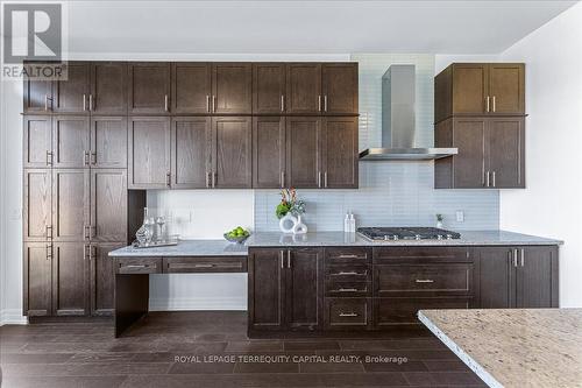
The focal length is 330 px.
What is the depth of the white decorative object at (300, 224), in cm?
340.6
